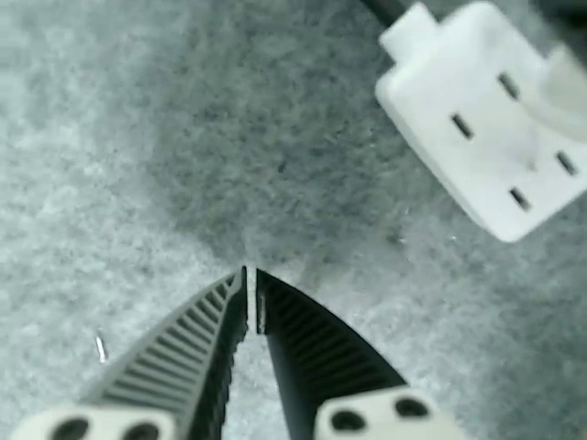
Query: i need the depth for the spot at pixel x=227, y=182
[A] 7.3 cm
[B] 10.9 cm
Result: [B]
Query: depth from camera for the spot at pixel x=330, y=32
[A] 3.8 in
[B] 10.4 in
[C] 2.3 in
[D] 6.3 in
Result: [A]
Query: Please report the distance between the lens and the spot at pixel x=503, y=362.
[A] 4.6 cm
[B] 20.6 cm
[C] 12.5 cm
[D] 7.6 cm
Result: [C]
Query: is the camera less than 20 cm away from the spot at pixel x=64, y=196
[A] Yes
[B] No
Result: [A]
